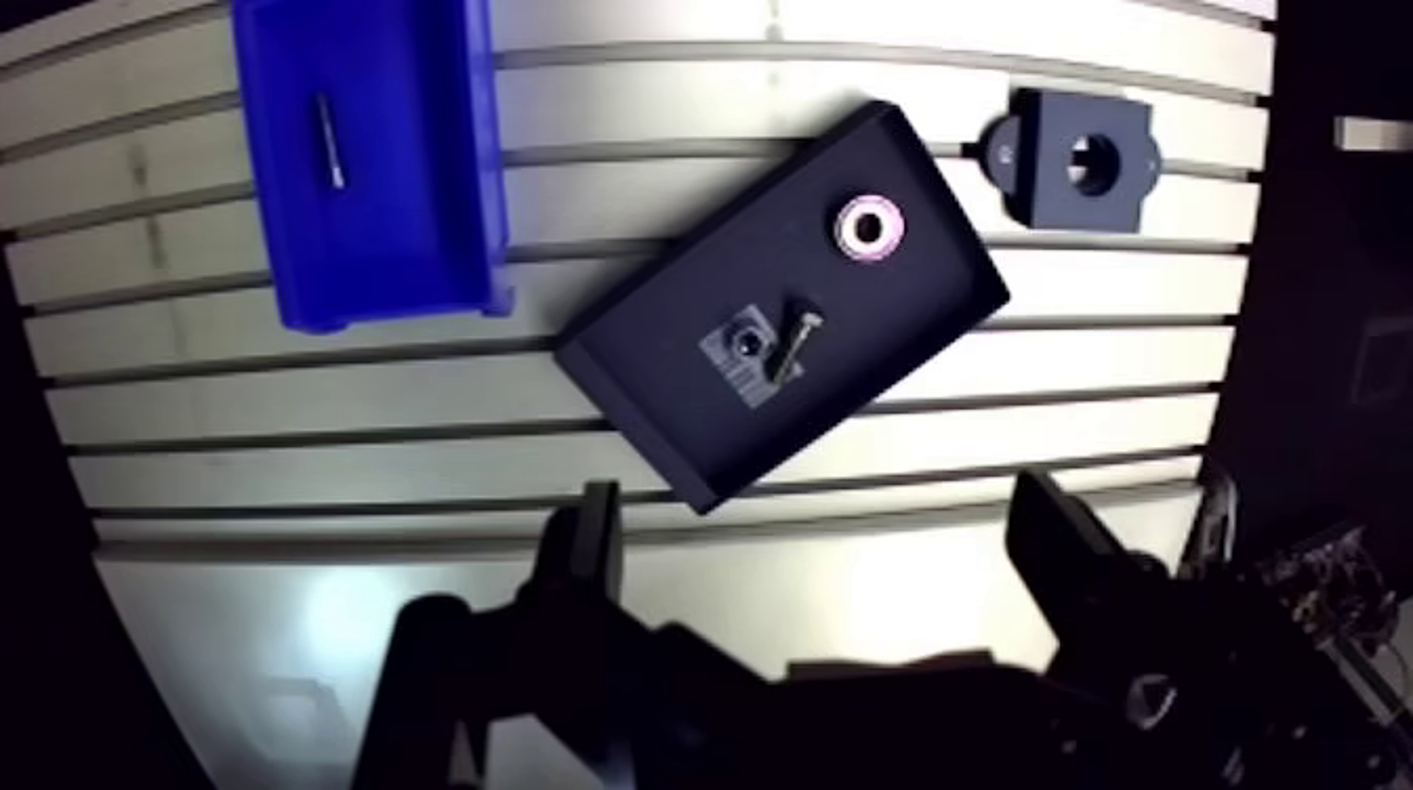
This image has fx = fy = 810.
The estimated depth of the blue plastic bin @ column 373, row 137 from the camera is 0.366 m.
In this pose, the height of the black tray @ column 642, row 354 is 0.029 m.
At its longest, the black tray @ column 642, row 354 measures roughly 0.210 m.
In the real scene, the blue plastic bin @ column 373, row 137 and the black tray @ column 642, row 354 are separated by 0.180 m, point to point.
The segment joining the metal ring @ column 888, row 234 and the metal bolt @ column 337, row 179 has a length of 0.277 m.
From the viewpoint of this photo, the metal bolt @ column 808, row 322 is 0.409 m away.
